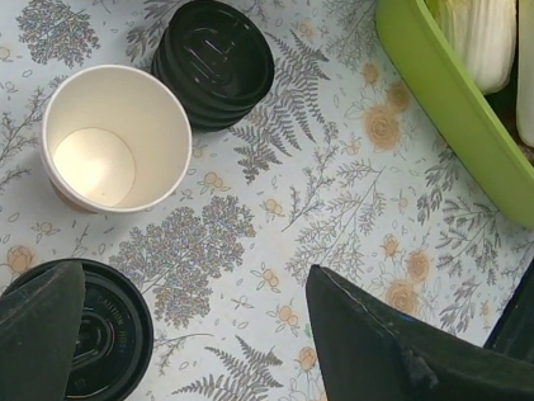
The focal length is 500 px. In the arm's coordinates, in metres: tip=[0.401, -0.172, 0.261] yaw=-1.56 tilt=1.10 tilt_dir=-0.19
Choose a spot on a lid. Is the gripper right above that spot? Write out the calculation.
Lid: pixel (114, 341)
Going straight down, the gripper lands at: (106, 291)
Error right in the picture ≈ 0.006 m
Error up in the picture ≈ -0.027 m
Picture right, in the arm's axes = (cos(yaw), sin(yaw)) = (cos(-1.56), sin(-1.56)) = (0.011, -1.000)
Picture up, in the arm's axes = (-sin(yaw), cos(yaw)) = (1.000, 0.011)
Move = error right × picture right + error up × picture up = 0.006 × (0.011, -1.000) + (-0.027) × (1.000, 0.011) = (-0.027, -0.006) m
Goal = tip + move = (0.401, -0.172) + (-0.027, -0.006) = (0.374, -0.178) m
Distance to move = √((-0.027)² + (-0.006)²) = 0.028 m
Lined up (within 0.02 m)? 0.028 ≥ 0.02, so no
